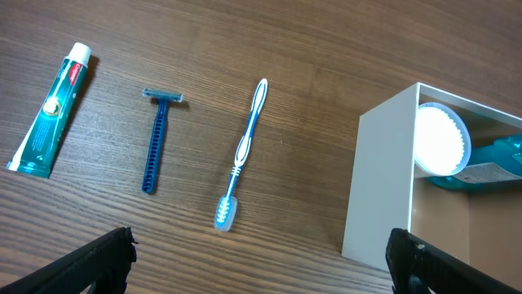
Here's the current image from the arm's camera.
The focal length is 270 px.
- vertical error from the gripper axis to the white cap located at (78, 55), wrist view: Up by 1.5 in
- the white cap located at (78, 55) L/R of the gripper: Left
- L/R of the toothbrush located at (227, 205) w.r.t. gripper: Left
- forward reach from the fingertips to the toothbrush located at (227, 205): 5.9 in
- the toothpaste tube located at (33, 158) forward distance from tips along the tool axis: 6.1 in
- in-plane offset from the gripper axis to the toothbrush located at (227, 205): Left by 1.4 in, down by 4.0 in
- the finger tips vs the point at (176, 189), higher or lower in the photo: Lower
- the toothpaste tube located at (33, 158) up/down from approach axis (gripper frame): Down by 2.0 in
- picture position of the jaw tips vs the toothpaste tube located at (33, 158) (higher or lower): Lower
